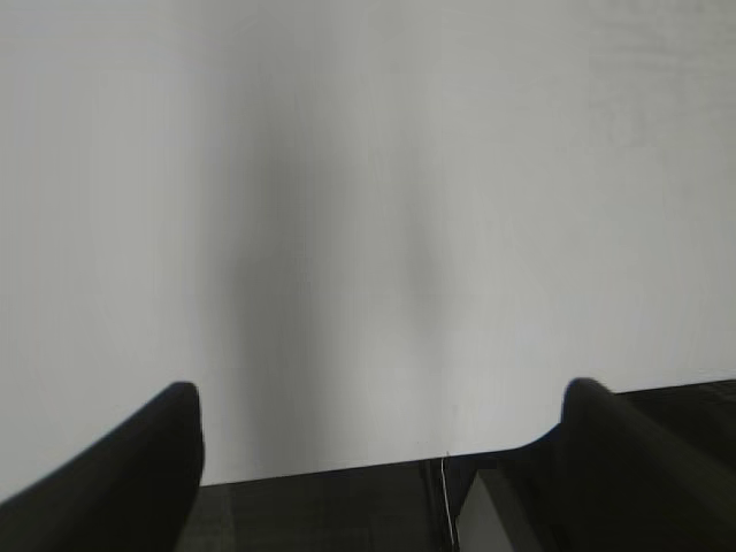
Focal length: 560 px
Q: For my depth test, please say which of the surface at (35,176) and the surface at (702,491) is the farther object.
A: the surface at (35,176)
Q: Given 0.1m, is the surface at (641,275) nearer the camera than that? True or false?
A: false
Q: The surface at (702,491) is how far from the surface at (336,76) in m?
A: 0.289m
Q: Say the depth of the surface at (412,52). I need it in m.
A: 0.320m
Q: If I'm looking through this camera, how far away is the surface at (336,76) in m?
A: 0.323m
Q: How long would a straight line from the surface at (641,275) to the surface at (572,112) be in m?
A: 0.097m
